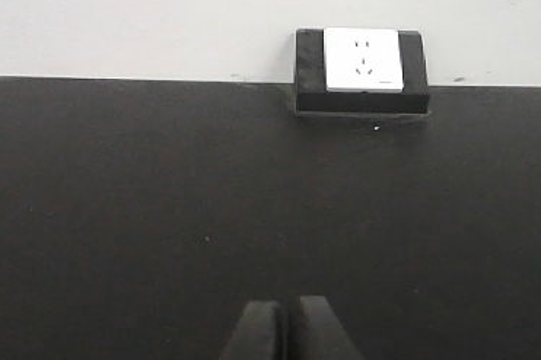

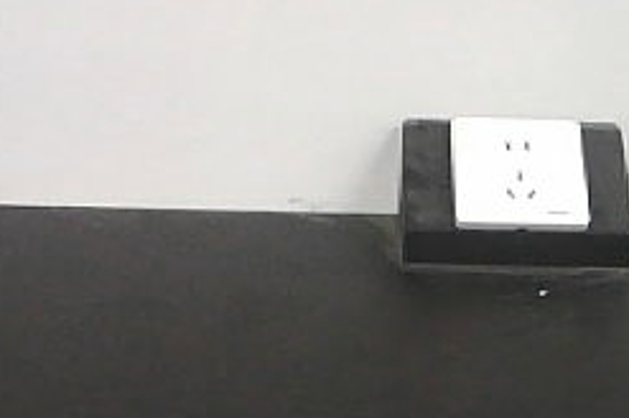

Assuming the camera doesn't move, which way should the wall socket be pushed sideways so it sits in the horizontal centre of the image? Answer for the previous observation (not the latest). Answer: left
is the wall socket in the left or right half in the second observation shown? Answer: right
